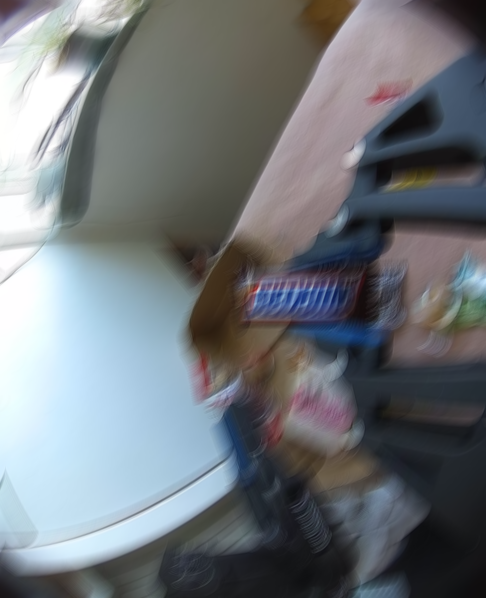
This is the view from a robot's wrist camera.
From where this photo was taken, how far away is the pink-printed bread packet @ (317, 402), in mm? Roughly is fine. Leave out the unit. 188
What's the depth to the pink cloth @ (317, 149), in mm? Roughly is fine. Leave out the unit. 196
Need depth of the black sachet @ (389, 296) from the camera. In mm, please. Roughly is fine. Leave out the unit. 170
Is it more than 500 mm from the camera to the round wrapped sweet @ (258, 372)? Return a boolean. False
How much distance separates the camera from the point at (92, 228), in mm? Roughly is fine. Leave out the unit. 523
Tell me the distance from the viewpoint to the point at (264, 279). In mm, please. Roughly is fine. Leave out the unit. 116
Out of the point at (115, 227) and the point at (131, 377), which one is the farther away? point at (115, 227)
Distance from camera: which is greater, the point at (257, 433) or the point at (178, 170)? point at (178, 170)
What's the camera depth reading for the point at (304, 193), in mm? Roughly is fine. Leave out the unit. 217
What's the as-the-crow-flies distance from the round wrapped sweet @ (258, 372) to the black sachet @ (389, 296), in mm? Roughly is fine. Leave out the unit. 177
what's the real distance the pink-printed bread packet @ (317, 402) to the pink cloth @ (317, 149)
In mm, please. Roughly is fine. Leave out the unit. 254
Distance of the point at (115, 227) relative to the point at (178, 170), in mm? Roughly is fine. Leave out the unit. 237
